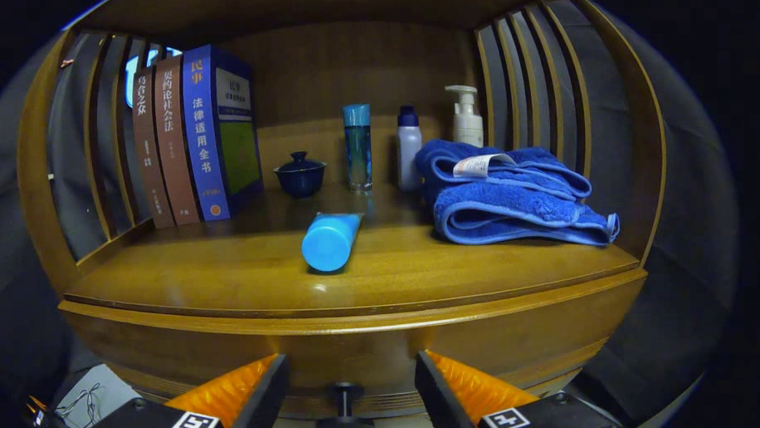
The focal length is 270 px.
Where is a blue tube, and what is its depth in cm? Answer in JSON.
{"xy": [332, 230], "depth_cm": 15.4}
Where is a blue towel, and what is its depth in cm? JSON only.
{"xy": [509, 205], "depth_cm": 16.9}
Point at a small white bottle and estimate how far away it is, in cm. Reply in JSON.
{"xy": [409, 137], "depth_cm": 31.3}
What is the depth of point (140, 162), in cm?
25.6
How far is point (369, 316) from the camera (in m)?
0.128
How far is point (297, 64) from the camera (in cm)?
34.1
